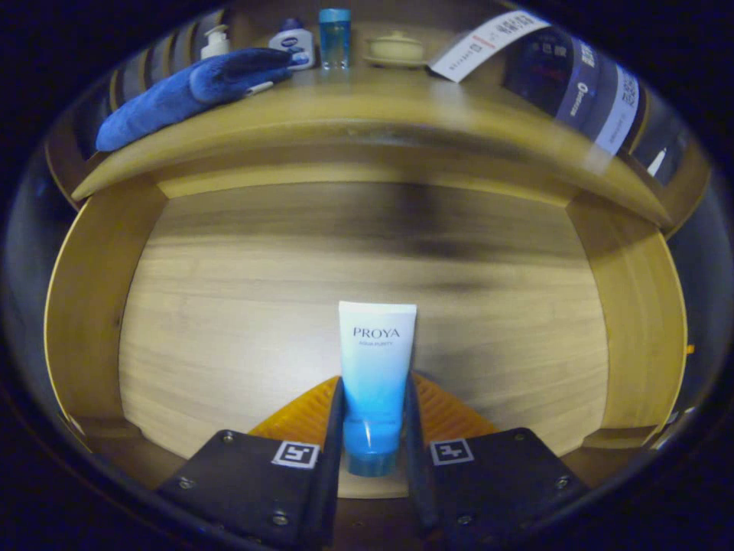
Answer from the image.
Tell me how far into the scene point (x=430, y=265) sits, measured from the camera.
186 millimetres.
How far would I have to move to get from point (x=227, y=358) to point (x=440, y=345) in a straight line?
147 millimetres.
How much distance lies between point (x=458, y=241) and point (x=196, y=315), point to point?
222 millimetres.
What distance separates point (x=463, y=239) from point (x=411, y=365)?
125 millimetres.
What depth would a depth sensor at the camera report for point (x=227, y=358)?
145 millimetres.
